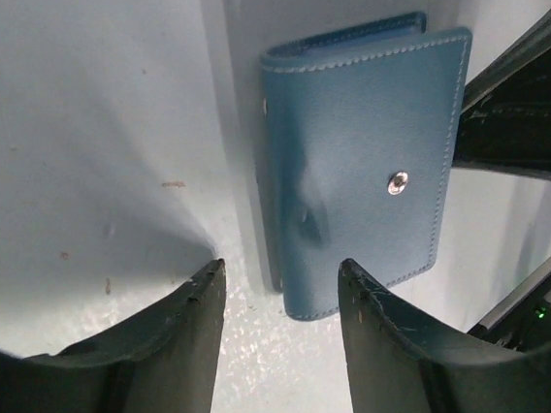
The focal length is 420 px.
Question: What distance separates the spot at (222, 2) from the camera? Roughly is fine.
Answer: About 5 in

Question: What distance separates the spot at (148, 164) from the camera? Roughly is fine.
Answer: About 5 in

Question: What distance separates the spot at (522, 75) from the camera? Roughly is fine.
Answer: About 6 in

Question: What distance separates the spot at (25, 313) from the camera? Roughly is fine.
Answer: About 5 in

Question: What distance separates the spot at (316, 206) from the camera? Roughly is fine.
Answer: About 6 in

